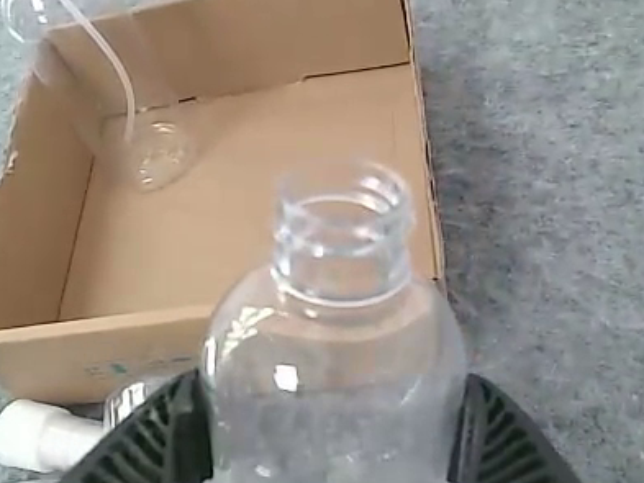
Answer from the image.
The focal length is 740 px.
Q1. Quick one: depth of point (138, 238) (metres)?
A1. 0.403 m

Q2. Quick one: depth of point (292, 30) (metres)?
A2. 0.415 m

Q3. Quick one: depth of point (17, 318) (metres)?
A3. 0.351 m

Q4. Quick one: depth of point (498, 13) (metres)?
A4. 0.449 m

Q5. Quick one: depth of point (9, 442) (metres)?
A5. 0.317 m

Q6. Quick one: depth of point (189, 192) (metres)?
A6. 0.415 m

